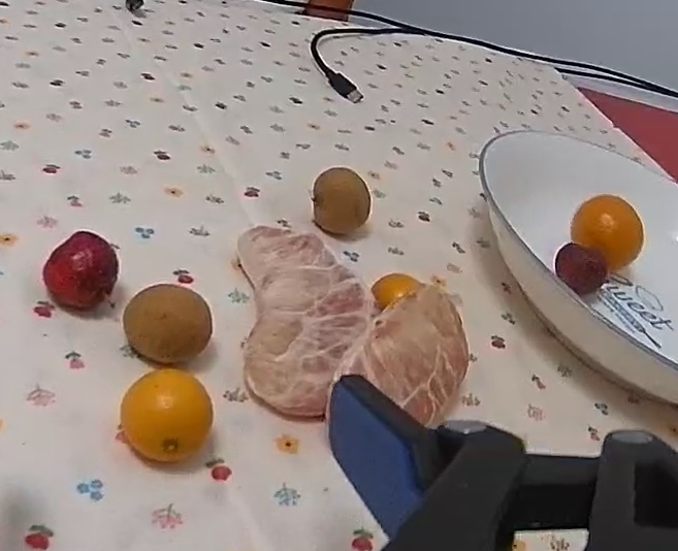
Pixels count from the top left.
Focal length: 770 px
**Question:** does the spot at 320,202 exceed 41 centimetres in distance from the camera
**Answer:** no

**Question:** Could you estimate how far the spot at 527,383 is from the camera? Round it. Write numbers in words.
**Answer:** thirty centimetres

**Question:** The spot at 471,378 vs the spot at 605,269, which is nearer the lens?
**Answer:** the spot at 471,378

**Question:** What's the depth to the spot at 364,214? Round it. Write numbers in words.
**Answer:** thirty-three centimetres

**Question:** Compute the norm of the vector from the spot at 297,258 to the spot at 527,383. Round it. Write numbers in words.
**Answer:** ten centimetres

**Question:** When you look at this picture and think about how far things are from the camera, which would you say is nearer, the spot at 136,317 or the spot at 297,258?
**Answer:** the spot at 136,317

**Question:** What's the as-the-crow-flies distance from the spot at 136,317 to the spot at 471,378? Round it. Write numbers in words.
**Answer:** thirteen centimetres

